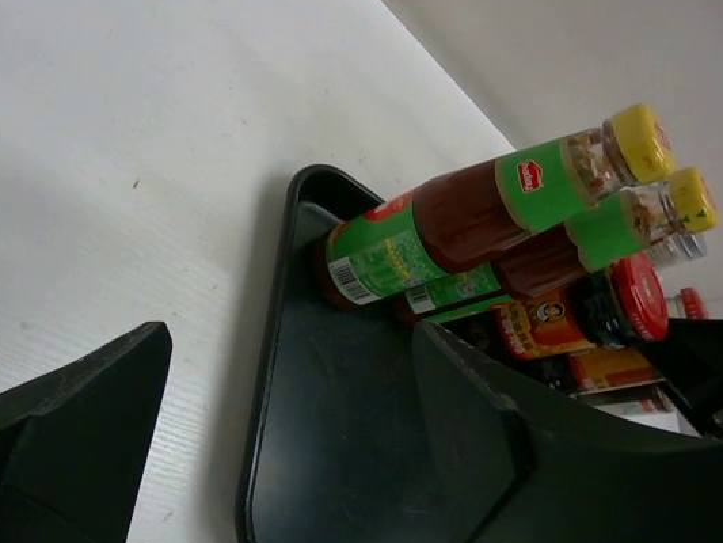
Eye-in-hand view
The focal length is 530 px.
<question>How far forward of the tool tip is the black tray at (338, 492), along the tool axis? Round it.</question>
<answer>~1 centimeter</answer>
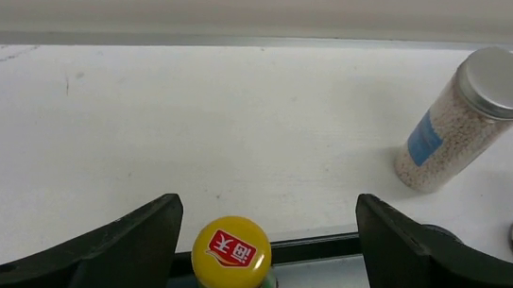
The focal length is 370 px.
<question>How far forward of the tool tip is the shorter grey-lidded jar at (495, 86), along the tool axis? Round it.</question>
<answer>~12 centimeters</answer>
